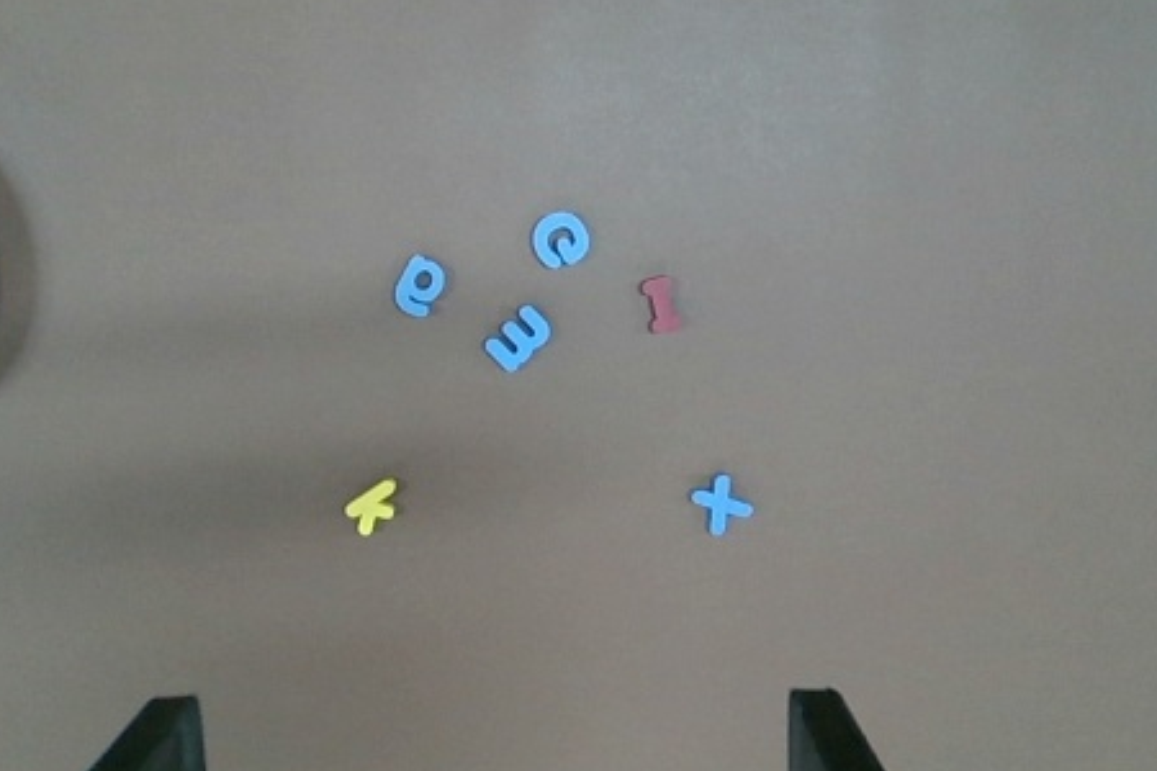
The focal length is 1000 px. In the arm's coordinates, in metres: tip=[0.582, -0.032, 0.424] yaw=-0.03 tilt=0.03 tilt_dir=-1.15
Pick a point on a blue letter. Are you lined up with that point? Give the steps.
Blue letter: pixel (525, 340)
Spot straight below the gripper: (528, 347)
Gap right in the image ≈ -0.002 m
Gap up in the image ≈ 0.004 m
Image right, in the arm's axes = (cos(yaw), sin(yaw)) = (cos(-0.03), sin(-0.03)) = (1.000, -0.030)
Image up, in the arm's axes = (-sin(yaw), cos(yaw)) = (0.030, 1.000)
Move = gap right · image right + gap up · image up = -0.002 · (1.000, -0.030) + 0.004 · (0.030, 1.000) = (-0.002, 0.004) m
Goal = tip + move = (0.582, -0.032) + (-0.002, 0.004) = (0.580, -0.028) m
Length of the move = √((-0.002)² + 0.004²) = 0.004 m
Lined up (within 0.02 m)? 0.004 < 0.02, so yes
